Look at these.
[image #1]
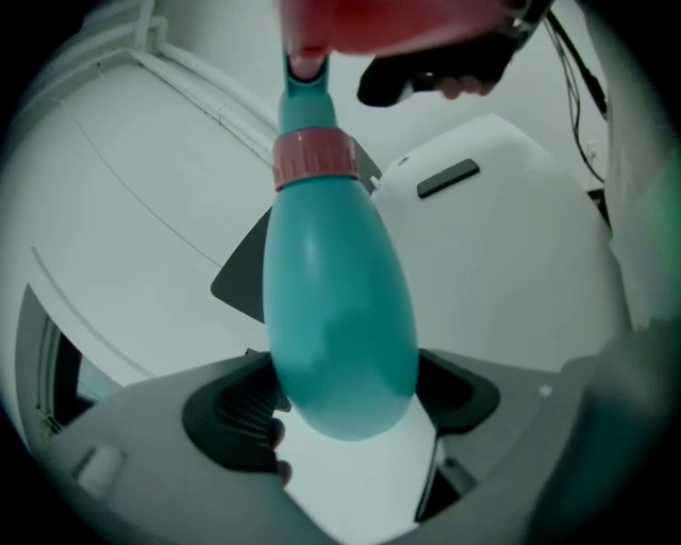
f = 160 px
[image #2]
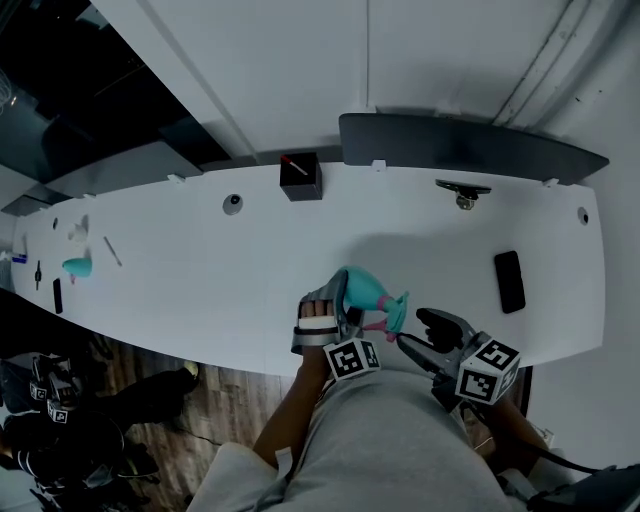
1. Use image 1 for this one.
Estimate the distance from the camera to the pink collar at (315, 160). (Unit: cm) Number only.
5.1
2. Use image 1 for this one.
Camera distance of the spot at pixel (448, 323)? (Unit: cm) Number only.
17.4
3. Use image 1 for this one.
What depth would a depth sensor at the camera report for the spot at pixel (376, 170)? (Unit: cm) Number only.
66.3
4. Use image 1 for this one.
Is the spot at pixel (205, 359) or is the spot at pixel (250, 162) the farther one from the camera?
spot at pixel (250, 162)
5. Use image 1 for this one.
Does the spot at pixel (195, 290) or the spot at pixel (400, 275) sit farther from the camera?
spot at pixel (195, 290)
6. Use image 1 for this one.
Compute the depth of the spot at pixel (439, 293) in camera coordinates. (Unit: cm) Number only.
20.6
